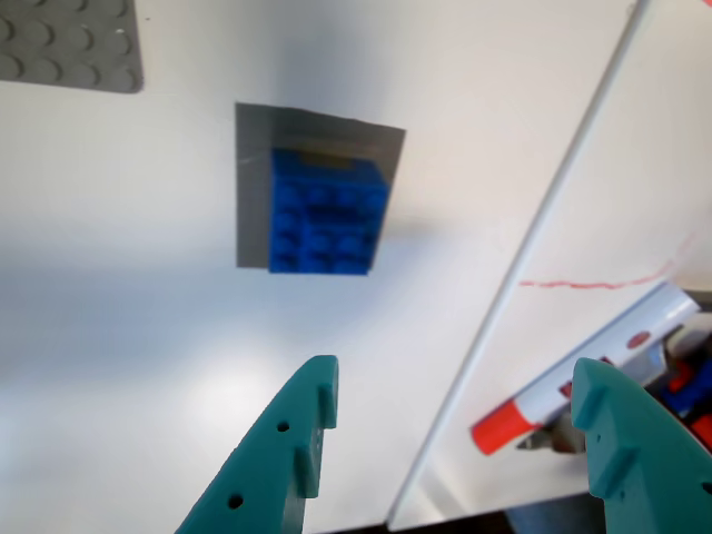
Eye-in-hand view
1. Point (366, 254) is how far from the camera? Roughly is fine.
4 in.
